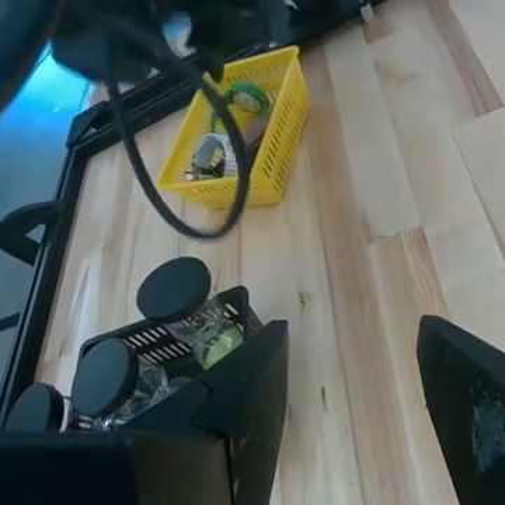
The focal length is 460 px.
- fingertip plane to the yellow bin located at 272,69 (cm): 37.8
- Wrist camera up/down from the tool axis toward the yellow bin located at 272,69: up
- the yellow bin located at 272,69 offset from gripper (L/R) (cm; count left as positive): 5.5
